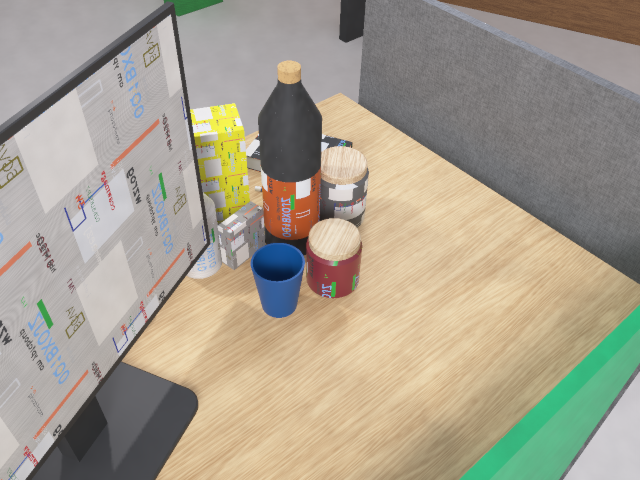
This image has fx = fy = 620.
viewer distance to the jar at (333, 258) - 86.4 cm
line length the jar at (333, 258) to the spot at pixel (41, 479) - 44.7 cm
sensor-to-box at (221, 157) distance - 89.9 cm
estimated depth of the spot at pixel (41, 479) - 71.9 cm
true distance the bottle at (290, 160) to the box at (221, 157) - 11.5 cm
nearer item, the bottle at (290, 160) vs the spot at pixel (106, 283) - The spot at pixel (106, 283)
